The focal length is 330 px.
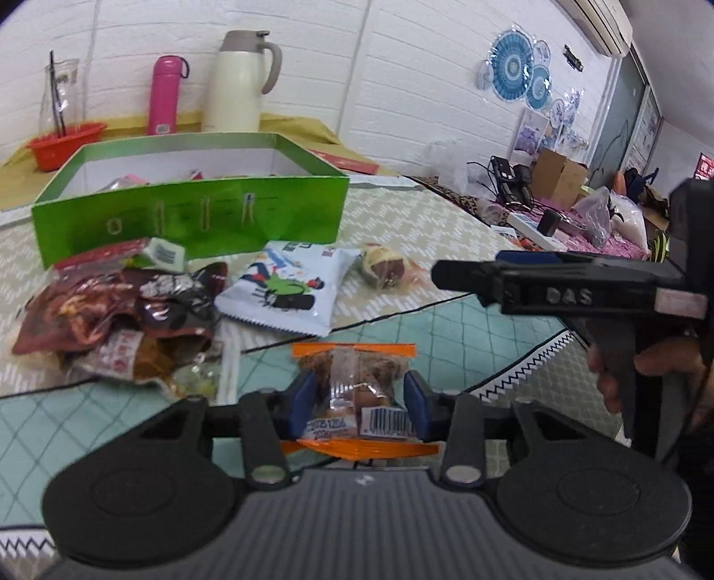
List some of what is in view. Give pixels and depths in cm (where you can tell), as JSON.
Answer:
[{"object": "orange-edged clear snack packet", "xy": [357, 388]}, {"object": "open green box", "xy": [188, 219], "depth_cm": 22.7}, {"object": "white printed bag", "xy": [286, 286], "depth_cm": 21.3}, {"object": "wrapped round cake", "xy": [386, 268], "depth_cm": 27.3}, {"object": "cluttered side table", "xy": [558, 214], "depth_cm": 77.0}]

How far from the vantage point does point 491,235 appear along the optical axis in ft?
1.541

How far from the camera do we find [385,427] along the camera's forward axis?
0.127m

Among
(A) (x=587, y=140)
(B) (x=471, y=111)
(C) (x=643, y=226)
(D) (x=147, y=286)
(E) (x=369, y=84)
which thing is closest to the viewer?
(D) (x=147, y=286)

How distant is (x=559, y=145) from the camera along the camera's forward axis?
1.453m

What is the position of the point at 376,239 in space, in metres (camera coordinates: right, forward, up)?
(0.009, 0.355, 0.061)

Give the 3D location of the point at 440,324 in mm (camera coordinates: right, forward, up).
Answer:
(57, 260, -22)

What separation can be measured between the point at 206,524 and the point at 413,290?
0.264 meters

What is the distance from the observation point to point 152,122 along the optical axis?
50.8 centimetres

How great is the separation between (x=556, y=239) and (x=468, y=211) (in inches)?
10.65

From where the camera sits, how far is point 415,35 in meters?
0.752

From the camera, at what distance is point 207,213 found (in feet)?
0.769

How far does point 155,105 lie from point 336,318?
0.628 m

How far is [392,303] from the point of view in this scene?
0.269 m

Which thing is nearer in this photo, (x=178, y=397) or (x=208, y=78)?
(x=178, y=397)

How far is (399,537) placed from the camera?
0.044m

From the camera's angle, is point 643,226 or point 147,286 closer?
point 147,286

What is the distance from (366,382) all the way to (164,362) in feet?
0.348
